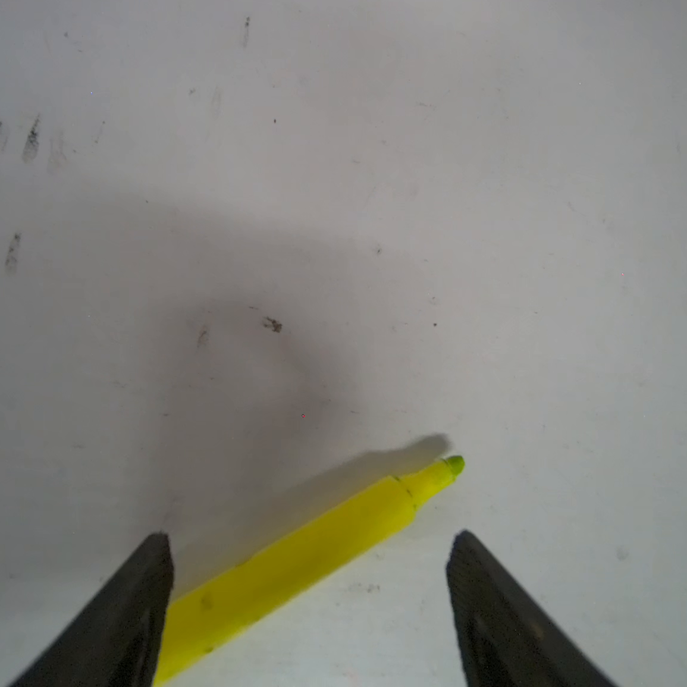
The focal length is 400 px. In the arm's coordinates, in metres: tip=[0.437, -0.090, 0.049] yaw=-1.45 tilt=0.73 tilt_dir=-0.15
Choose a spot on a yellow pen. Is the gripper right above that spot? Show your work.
Yellow pen: pixel (295, 560)
Going straight down, the gripper lands at: (277, 519)
Error right in the picture ≈ 0.004 m
Error up in the picture ≈ -0.009 m
Picture right, in the arm's axes = (cos(yaw), sin(yaw)) = (cos(-1.45), sin(-1.45)) = (0.121, -0.993)
Picture up, in the arm's axes = (-sin(yaw), cos(yaw)) = (0.993, 0.121)
Move = error right · picture right + error up · picture up = 0.004 · (0.121, -0.993) + (-0.009) · (0.993, 0.121) = (-0.008, -0.005) m
New position = tip + move = (0.437, -0.090) + (-0.008, -0.005) = (0.429, -0.095) m
Distance to move = √((-0.008)² + (-0.005)²) = 0.009 m
Lined up (within 0.02 m)? 0.009 < 0.02, so yes
